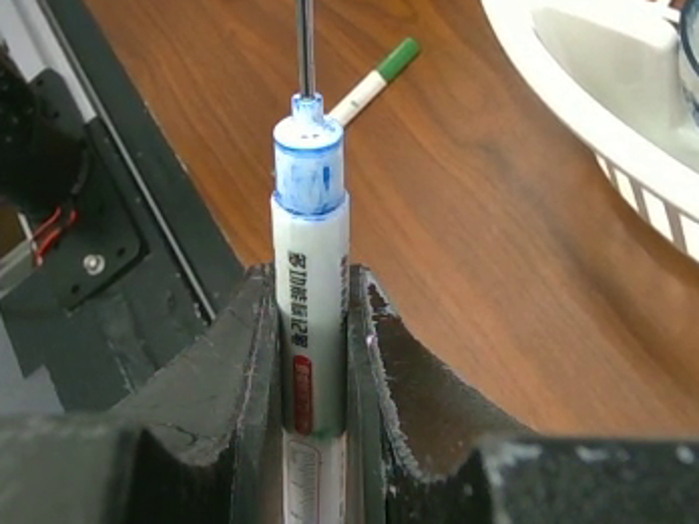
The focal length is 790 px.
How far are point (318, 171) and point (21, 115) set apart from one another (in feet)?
1.352

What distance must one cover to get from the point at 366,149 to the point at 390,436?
415 millimetres

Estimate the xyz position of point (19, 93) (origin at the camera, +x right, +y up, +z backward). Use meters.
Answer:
(-0.198, 0.101, -0.459)

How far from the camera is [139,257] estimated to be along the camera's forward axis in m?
0.516

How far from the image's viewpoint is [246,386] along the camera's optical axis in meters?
0.092

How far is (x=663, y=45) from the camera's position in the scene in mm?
331

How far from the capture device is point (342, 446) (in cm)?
14.3

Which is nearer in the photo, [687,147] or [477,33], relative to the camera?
[687,147]

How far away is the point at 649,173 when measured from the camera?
10.01 inches

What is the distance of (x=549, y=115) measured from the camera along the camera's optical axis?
0.448 meters

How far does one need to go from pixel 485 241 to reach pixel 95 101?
324 mm

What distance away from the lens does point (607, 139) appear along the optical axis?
26.2cm

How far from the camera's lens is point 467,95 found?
471mm

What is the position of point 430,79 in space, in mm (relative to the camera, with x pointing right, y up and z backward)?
(50, 113, -483)

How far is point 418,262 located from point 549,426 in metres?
0.112

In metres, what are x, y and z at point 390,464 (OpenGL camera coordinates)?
(0.003, -0.017, -0.067)

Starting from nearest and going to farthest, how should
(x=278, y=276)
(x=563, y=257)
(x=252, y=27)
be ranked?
(x=278, y=276) < (x=563, y=257) < (x=252, y=27)

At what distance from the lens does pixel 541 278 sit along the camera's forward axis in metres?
0.422

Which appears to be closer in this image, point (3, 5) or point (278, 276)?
point (278, 276)

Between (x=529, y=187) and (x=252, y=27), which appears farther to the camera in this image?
(x=252, y=27)

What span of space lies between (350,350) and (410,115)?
1.244 ft

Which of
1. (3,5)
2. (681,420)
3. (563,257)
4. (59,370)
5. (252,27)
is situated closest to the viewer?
(681,420)

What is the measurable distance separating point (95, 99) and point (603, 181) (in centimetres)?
37.5
